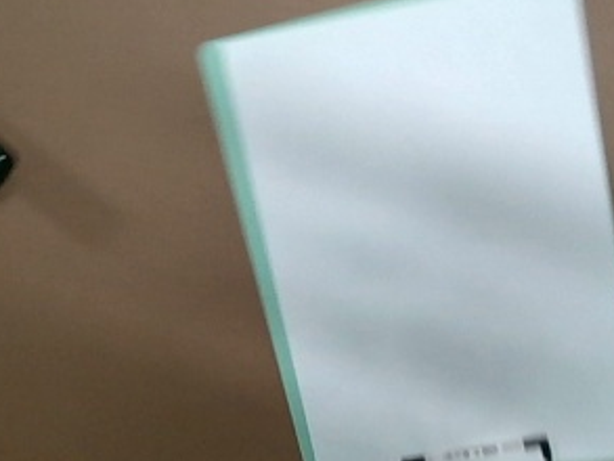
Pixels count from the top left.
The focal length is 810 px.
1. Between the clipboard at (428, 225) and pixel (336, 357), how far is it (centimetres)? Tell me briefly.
About 10.4 cm apart.
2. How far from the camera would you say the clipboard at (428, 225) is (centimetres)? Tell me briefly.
Somewhere near 48.9 cm.
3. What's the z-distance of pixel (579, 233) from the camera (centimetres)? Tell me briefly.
About 47.2 cm.
